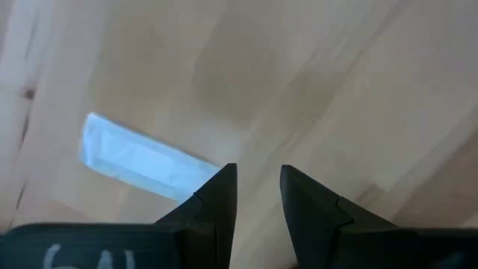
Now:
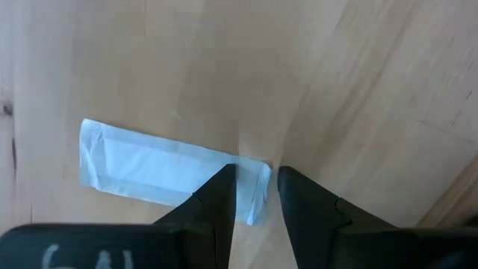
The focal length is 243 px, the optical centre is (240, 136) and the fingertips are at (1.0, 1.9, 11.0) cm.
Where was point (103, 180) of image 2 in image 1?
[96, 161]
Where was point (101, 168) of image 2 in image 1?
[96, 152]
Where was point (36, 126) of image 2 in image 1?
[49, 111]
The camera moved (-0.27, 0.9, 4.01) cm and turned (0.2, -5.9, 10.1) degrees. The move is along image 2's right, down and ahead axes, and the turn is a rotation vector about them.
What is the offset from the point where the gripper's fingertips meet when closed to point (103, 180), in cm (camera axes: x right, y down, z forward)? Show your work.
Same point in image 1: (96, 161)
Lens distortion: small
Corrected for the turn = (96, 161) rotated by (-0.2, 5.9, -10.1) degrees = (134, 182)
Disparity in x = 134 - 103 = 31 px
Pixels from centre = 134 - 240 = -106 px
Depth = (focal length × move right - pixels from centre × move ahead) / disparity = (243 × (-0.27) - (-106) × 4.01) / 31 = (-65.61 - (-425.06)) / 31 = 359.45 / 31 = 11.6 cm
Right of the camera = (x - centre x) × depth / focal length = (103 - 240) × 11.6 / 243 = -6.5 cm
Down from the camera = (y - centre y) × depth / focal length = (180 - 136) × 11.6 / 243 = 2.1 cm
Offset = (right, down, depth) - fingertips = (-6.5, 2.1, 11.6) - (1.0, 1.9, 11.0) = (-7.5, 0.2, 0.6) cm
Would closing now pinch that exact spot? no
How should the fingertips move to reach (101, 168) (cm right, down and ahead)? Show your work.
Same point in image 1: (96, 152)
Lens distortion: small
Corrected for the turn = (96, 152) rotated by (-0.2, 5.9, -10.1) degrees = (133, 174)
Disparity in x = 133 - 101 = 32 px
Pixels from centre = 133 - 240 = -107 px
Depth = (focal length × move right - pixels from centre × move ahead) / disparity = (243 × (-0.27) - (-107) × 4.01) / 32 = (-65.61 - (-429.07)) / 32 = 363.46 / 32 = 11.4 cm
Right of the camera = (x - centre x) × depth / focal length = (101 - 240) × 11.4 / 243 = -6.5 cm
Down from the camera = (y - centre y) × depth / focal length = (168 - 136) × 11.4 / 243 = 1.5 cm
Offset = (right, down, depth) - fingertips = (-6.5, 1.5, 11.4) - (1.0, 1.9, 11.0) = (-7.5, -0.4, 0.4) cm
Would closing now pinch that exact spot? no
